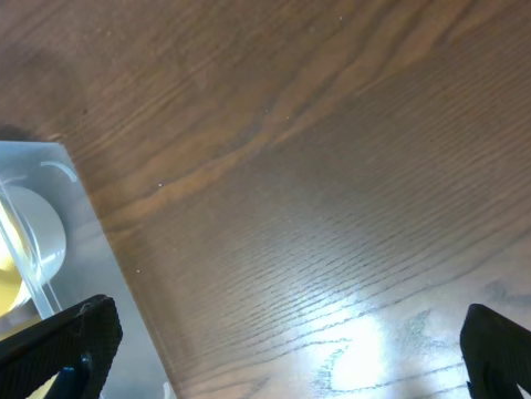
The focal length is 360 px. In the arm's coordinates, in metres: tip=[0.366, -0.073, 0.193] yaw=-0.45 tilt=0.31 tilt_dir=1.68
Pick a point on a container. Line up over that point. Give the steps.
Container: at (21, 173)
Going straight down, the gripper lands at: (329, 200)
Error right in the image ≈ -0.232 m
Error up in the image ≈ 0.022 m
Image right, in the arm's axes = (cos(yaw), sin(yaw)) = (cos(-0.45), sin(-0.45)) = (0.900, -0.435)
Image up, in the arm's axes = (-sin(yaw), cos(yaw)) = (0.435, 0.900)
Move = error right × image right + error up × image up = -0.232 × (0.900, -0.435) + 0.022 × (0.435, 0.900) = (-0.199, 0.121) m
Target = tip + move = (0.366, -0.073) + (-0.199, 0.121) = (0.167, 0.048) m
Distance to move = √((-0.199)² + 0.121²) = 0.233 m
Lined up before the move (within 0.02 m)? 0.233 ≥ 0.02, so no
